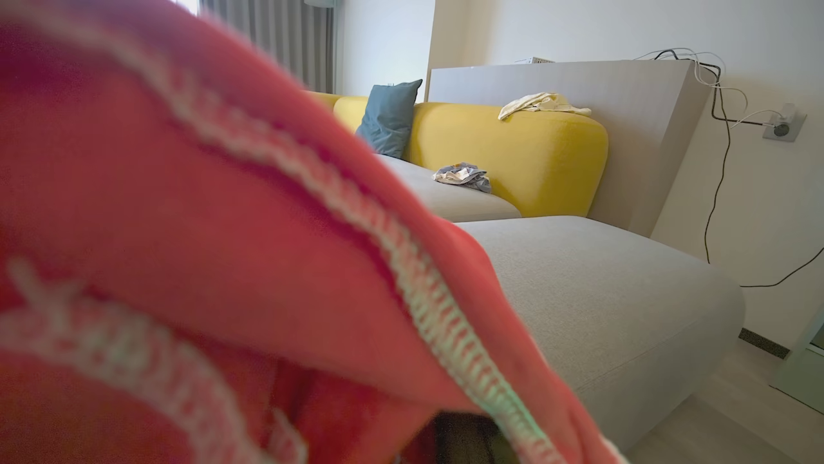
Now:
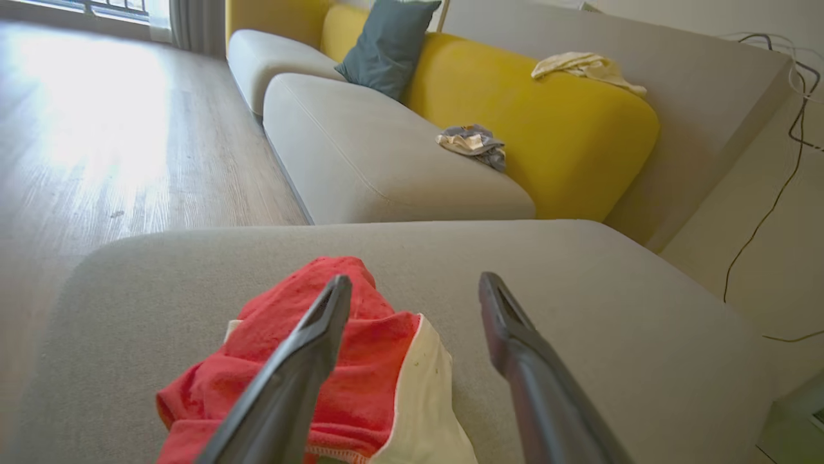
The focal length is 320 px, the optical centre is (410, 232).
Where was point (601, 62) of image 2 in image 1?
[550, 97]
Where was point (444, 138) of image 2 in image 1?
[438, 175]
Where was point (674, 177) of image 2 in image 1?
[633, 171]
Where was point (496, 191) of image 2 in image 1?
[483, 203]
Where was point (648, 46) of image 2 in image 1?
[585, 78]
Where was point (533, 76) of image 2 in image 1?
[499, 118]
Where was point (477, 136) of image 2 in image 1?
[464, 170]
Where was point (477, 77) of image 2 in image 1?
[458, 128]
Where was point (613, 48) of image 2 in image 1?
[559, 86]
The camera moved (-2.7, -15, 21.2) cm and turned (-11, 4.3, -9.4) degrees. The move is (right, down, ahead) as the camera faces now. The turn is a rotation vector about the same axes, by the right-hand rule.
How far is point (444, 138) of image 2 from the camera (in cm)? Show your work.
Match in image 1: (438, 175)
Lens distortion: small
Corrected for the turn = (438, 175) rotated by (11, -4.3, 9.4) degrees = (429, 113)
Disparity in y = 113 - 138 = -25 px
Pixels from centre = 113 - 232 = -119 px
Depth = (focal length * move down - pixels from centre * move ahead) / disparity = (320 * (-15) - (-119) * 21.2) / (-25) = (-4800 - (-2522.8)) / (-25) = -2277.2 / (-25) = 91.1 cm
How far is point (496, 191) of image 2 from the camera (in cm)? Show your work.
Match in image 1: (483, 203)
Lens distortion: small
Corrected for the turn = (483, 203) rotated by (11, -4.3, 9.4) degrees = (469, 151)
Disparity in y = 151 - 191 = -40 px
Pixels from centre = 151 - 232 = -81 px
Depth = (focal length * move down - pixels from centre * move ahead) / disparity = (320 * (-15) - (-81) * 21.2) / (-40) = (-4800 - (-1717.2)) / (-40) = -3082.8 / (-40) = 77.1 cm
